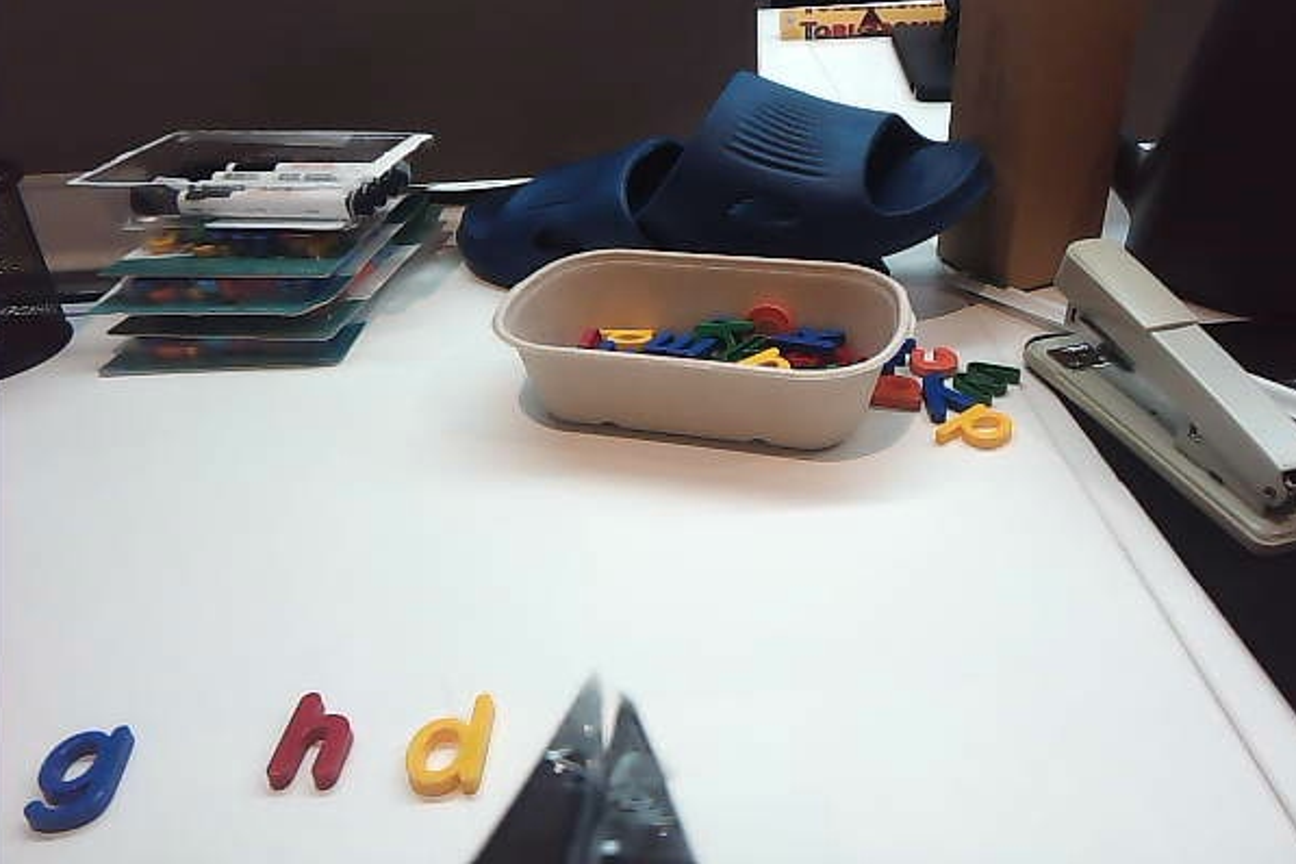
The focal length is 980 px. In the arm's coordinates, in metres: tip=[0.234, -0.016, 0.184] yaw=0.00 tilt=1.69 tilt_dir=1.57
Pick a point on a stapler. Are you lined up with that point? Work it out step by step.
Stapler: at (1134, 359)
Spot straight below the gripper: below the picture
Offset right in the picture ~ 0.182 m
Offset up in the picture ~ 0.313 m
Picture right, in the arm's axes = (cos(yaw), sin(yaw)) = (cos(0.00), sin(0.00)) = (1.000, 0.000)
Picture up, in the arm's axes = (-sin(yaw), cos(yaw)) = (0.000, 1.000)
Move = offset right * picture right + offset up * picture up = 0.182 * (1.000, 0.000) + 0.313 * (0.000, 1.000) = (0.182, 0.313) m
Goal = tip + move = (0.234, -0.016) + (0.182, 0.313) = (0.416, 0.297) m
Distance to move = sqrt(0.182**2 + 0.313**2) = 0.362 m
Lined up (within 0.02 m)? 0.362 >= 0.02, so no
